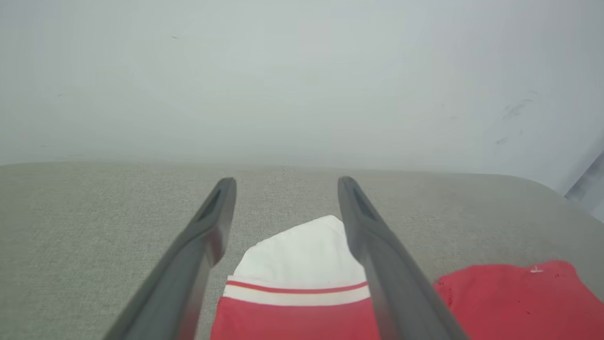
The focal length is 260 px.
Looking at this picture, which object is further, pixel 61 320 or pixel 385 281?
pixel 61 320

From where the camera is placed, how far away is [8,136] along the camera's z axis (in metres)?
0.47

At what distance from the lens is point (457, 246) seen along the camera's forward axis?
1.103 ft

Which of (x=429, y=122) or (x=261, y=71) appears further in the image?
(x=429, y=122)

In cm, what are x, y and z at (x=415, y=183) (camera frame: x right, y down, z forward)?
(20.3, 2.3, 46.8)

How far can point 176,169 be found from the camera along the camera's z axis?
1.315 feet

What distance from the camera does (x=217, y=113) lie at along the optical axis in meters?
0.53

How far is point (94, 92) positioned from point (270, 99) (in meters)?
0.33

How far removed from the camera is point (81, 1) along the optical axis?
1.261 feet

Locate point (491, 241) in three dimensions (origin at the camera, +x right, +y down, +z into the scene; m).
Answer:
(0.261, 0.098, 0.357)

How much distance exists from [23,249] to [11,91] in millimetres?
397

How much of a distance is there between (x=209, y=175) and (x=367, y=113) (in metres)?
0.39

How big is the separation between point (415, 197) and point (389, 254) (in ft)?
1.27

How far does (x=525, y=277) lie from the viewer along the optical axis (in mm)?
293

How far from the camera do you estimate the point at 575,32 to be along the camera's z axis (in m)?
0.60

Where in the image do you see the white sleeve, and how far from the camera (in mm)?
(297, 253), 279 mm

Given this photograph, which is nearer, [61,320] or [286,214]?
[61,320]

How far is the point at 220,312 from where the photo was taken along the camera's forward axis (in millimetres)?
219
